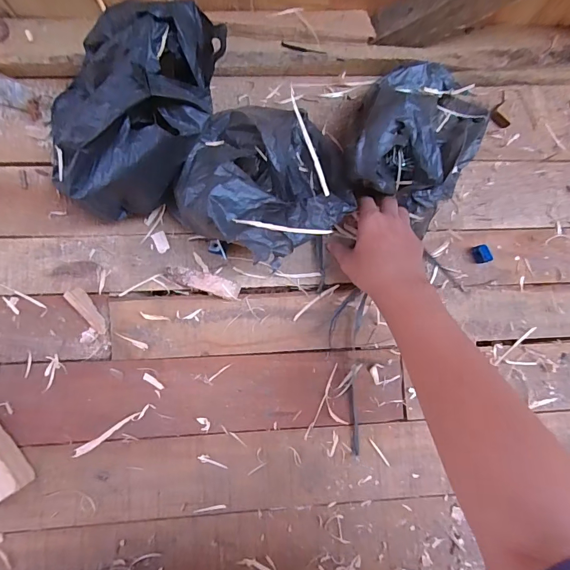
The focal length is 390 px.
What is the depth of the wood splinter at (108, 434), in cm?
43.3
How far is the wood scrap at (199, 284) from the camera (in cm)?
45.1
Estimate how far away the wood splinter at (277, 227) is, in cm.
39.6
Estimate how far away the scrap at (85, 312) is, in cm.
44.6
